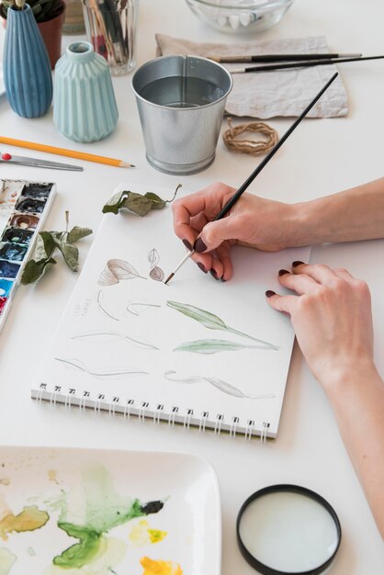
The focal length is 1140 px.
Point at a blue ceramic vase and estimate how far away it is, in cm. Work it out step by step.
Position in the image: (84, 95)
Opposite edges: (78, 42), (88, 140)
Span in the image = sqrt((88 - 78)**2 + (140 - 42)**2) = 99 px
Physical span ~ 10.3 cm
Distance from the camera = focal length * physical span / span in the image = 1140 * 10.3 / 99 = 118.6 cm
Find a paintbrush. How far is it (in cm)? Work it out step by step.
Position in the image: (256, 171)
Opposite edges: (164, 283), (337, 73)
Span in the image = sqrt((337 - 164)**2 + (283 - 73)**2) = 272 px
Physical span ~ 25.7 cm
Distance from the camera = focal length * physical span / span in the image = 1140 * 25.7 / 272 = 107.7 cm
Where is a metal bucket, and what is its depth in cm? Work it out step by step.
Position in the image: (181, 110)
Opposite edges: (179, 173), (183, 56)
Span in the image = sqrt((183 - 179)**2 + (173 - 56)**2) = 117 px
Physical span ~ 12.1 cm
Distance from the camera = focal length * physical span / span in the image = 1140 * 12.1 / 117 = 117.9 cm
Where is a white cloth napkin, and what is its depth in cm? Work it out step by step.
Position in the image: (272, 84)
Opposite edges: (158, 47), (345, 98)
Span in the image = sqrt((345 - 158)**2 + (98 - 47)**2) = 194 px
Physical span ~ 22.1 cm
Distance from the camera = focal length * physical span / span in the image = 1140 * 22.1 / 194 = 129.9 cm
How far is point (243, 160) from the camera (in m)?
1.217
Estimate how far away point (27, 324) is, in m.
1.028
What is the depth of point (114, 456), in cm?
91.1
